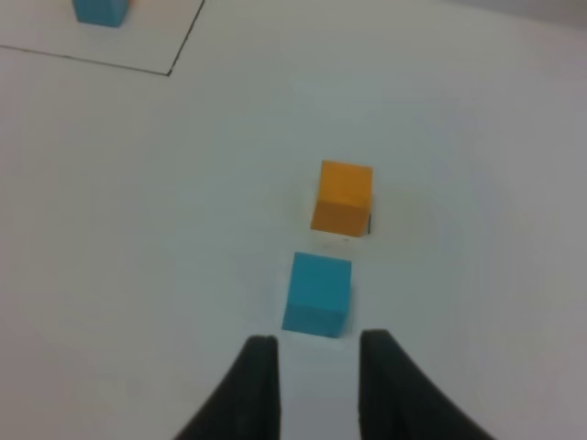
To center on the blue cube seen at 318,293, the arm must translate right.
Centering the tool tip on the orange cube seen at 344,196 calls for a sideways translation of 42mm right.
Along the gripper's pointing direction, the orange cube seen at 344,196 lies ahead of the fingertips by 285mm.
Along the tool axis, the blue cube seen at 318,293 sits beyond the tool tip by 215mm.
